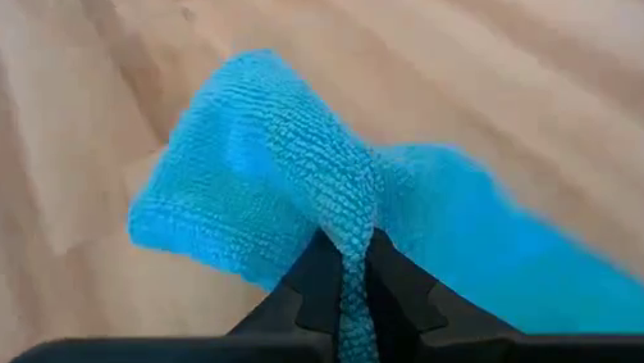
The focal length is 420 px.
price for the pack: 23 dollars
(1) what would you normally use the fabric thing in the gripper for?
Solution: it looks like a cleaning cloth, so it's for wiping or drying things.
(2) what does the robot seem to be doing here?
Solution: picking up or moving a cloth
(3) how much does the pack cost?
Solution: 23 dollars
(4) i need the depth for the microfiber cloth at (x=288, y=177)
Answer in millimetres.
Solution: 105 mm
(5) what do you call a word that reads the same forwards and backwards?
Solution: it's called a palindrome.
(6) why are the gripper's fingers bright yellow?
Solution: they aren't yellow, the gripper's fingers are black.
